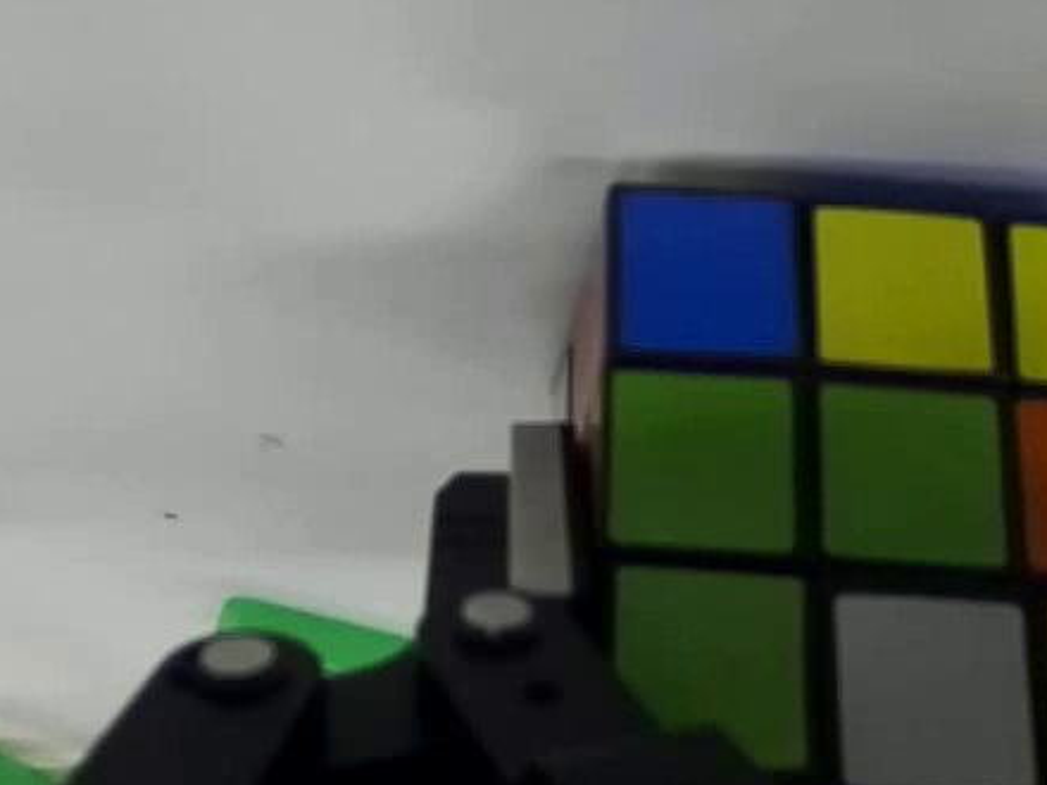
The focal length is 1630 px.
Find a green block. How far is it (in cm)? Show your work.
Pixel: (700, 424)
Endpoints: (610, 462), (793, 462)
Span in pixels = 793 - 610 = 183 px
Real span ~ 1.7 cm
Depth = focal length * real span / span in pixels = 1630 * 1.7 / 183 = 15.1 cm
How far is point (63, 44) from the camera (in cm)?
13.9
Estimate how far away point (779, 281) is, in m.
0.153
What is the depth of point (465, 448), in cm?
20.5
